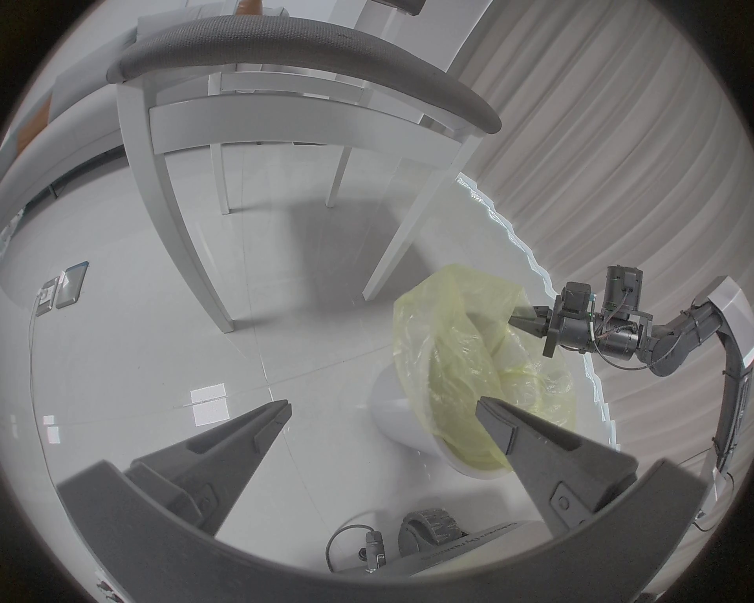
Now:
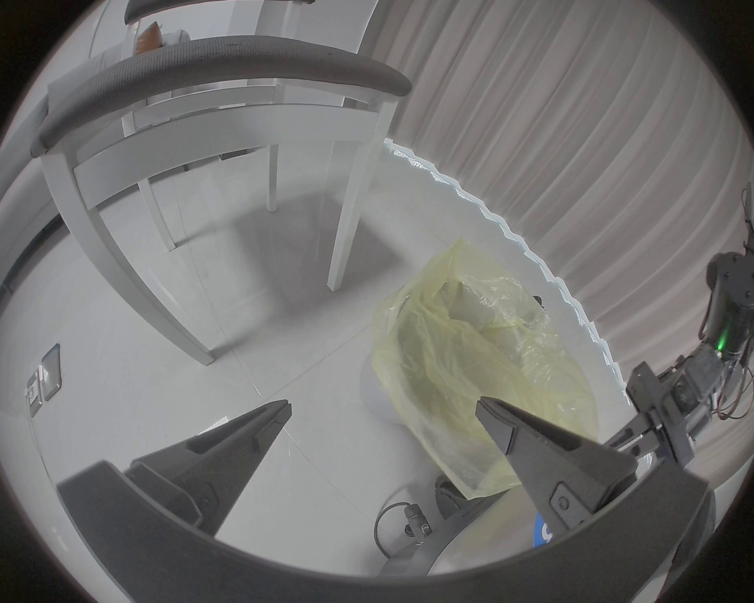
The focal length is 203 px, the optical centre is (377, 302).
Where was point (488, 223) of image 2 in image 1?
[532, 274]
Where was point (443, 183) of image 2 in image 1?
[497, 222]
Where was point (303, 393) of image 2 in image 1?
[307, 391]
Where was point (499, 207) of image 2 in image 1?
[547, 262]
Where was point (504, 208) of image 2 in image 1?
[552, 263]
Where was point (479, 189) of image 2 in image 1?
[531, 238]
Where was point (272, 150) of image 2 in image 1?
[345, 150]
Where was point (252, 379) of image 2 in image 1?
[263, 361]
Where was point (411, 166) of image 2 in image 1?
[471, 198]
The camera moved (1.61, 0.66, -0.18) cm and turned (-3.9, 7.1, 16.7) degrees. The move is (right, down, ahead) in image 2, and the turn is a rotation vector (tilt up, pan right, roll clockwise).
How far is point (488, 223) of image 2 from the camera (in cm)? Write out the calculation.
Match in image 1: (532, 274)
Lens distortion: too large to triangulate
Depth ≈ 111.8 cm
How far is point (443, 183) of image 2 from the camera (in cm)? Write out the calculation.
Match in image 1: (497, 222)
Lens distortion: too large to triangulate
Depth ≈ 124.6 cm
